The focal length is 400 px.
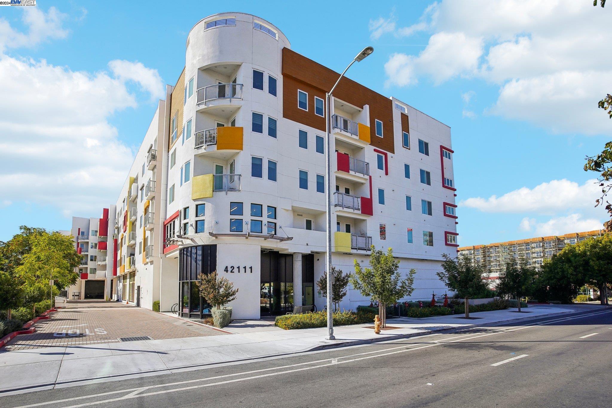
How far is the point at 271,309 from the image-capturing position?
28.3 m

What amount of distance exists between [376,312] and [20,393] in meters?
20.3

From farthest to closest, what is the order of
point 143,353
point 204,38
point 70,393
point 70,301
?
point 70,301 → point 204,38 → point 143,353 → point 70,393

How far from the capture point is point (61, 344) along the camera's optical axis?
1559 cm

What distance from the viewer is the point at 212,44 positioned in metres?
27.8

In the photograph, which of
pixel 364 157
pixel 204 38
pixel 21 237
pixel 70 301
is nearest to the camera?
pixel 204 38

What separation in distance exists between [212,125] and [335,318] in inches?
626

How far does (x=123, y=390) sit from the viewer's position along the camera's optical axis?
9.17 meters

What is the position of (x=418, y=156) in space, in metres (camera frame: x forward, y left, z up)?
(42.16, -11.93, 5.06)

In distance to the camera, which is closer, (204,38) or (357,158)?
(204,38)

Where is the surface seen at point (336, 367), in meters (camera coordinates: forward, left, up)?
(11.24, -0.86, -4.62)

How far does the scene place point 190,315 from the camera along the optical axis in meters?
26.3

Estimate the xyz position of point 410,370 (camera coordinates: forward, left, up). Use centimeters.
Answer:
(1052, -276, -440)

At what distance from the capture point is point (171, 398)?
330 inches

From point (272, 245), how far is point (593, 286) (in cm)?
3685

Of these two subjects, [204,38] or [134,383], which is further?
[204,38]

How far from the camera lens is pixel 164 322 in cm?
2391

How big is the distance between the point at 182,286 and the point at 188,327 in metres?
6.85

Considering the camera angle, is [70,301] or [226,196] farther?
[70,301]

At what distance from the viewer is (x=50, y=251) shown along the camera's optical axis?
35188mm

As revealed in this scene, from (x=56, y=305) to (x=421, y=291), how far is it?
36134mm

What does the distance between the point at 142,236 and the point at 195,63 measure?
21875 mm

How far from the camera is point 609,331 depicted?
60.2 ft
